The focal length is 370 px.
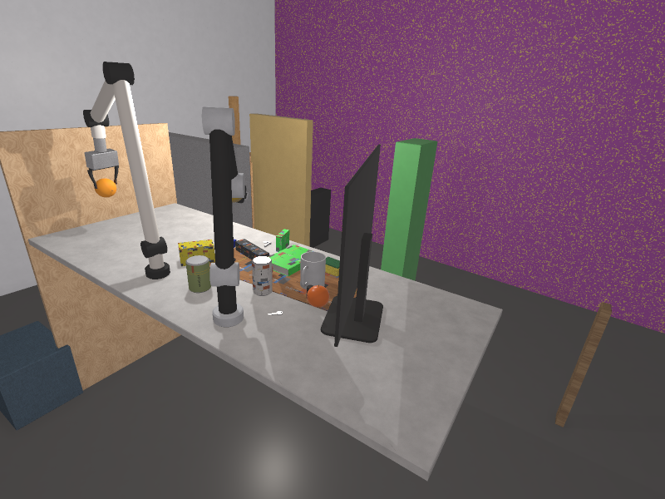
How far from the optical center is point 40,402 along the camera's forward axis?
178.3 centimetres

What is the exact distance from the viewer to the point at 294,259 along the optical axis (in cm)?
146.5

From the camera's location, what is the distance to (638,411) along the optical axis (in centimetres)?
204.0

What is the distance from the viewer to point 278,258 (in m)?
1.47

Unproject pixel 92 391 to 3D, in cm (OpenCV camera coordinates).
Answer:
(-127.5, 75.4, 196.9)

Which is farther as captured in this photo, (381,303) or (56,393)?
(56,393)

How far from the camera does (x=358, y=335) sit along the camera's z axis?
3.507 ft

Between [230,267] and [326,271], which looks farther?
[326,271]

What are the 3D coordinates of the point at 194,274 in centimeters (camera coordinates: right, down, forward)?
(-45.7, 8.1, 122.4)

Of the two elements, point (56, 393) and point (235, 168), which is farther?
point (56, 393)

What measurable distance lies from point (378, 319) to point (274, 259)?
50.9 cm

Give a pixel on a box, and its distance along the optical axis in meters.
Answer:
(196, 249), 1.421 meters

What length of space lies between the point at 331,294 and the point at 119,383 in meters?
1.49

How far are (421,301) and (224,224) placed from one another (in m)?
0.71

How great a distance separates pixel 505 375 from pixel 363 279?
5.444ft

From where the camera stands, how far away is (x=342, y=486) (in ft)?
5.15

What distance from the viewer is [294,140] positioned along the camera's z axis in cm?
260.4

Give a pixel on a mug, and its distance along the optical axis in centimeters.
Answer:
(312, 269), 127.4 centimeters

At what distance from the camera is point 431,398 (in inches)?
34.67
